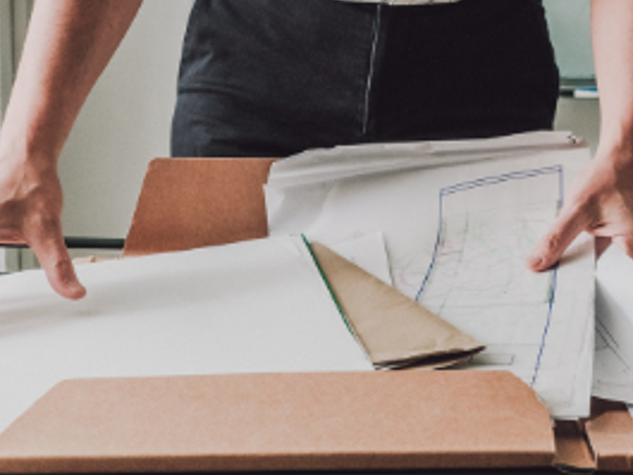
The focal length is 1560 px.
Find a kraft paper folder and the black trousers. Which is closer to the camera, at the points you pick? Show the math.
Kraft paper folder: at (342, 409), depth ~ 101.2 cm
Black trousers: at (354, 68), depth ~ 152.4 cm
Comparison: 101.2 < 152.4
Closer: kraft paper folder
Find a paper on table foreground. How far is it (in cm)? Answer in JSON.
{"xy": [125, 337], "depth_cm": 111.3}
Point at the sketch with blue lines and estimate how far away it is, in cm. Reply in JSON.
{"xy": [466, 244], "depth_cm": 126.2}
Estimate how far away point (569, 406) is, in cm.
103.9
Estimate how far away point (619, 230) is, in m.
1.253
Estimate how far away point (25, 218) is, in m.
1.187
